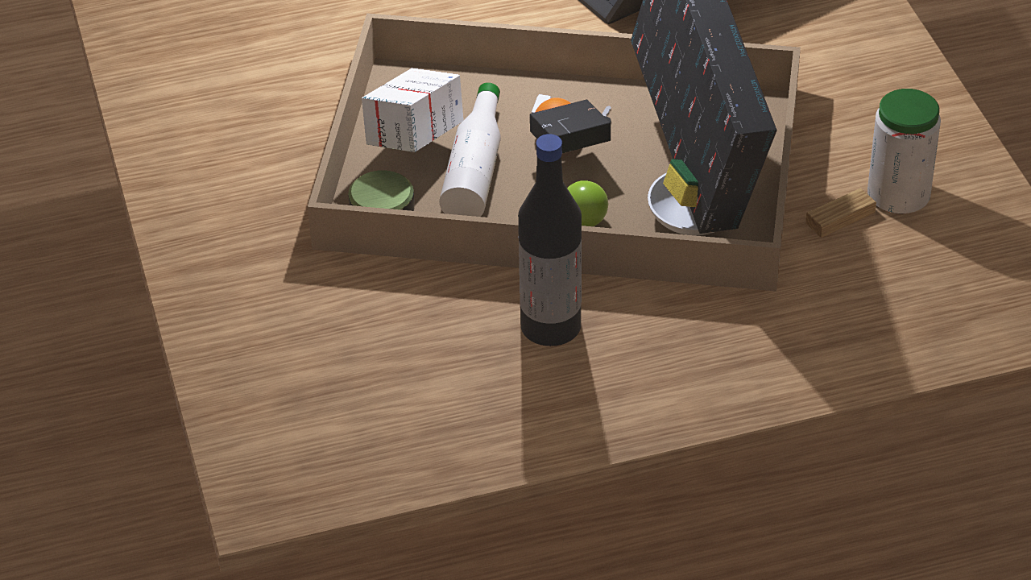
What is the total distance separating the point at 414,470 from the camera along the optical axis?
9.499 ft

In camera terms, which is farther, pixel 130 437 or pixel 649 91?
pixel 130 437

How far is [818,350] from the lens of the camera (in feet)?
9.923

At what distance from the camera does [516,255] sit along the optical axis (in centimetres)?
312.3

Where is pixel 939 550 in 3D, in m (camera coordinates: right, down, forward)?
(0.650, 0.399, 3.756)

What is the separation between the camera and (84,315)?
415.3cm

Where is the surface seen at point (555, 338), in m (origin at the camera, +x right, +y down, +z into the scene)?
(0.049, 0.060, 3.028)

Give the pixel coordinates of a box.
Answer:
(572, 125)

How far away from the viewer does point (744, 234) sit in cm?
317.2

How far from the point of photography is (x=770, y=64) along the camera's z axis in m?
3.345

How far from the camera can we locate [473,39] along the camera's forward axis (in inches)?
133.53

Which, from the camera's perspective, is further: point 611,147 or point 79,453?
point 79,453

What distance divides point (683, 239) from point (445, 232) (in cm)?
30.3

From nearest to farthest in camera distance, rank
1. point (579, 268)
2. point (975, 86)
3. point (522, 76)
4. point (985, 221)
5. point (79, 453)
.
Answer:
1. point (579, 268)
2. point (985, 221)
3. point (522, 76)
4. point (79, 453)
5. point (975, 86)

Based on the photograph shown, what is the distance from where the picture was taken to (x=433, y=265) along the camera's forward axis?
314.4cm

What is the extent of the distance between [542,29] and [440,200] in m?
0.335

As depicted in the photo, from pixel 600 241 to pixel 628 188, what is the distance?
177mm

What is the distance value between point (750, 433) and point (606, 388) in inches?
7.30
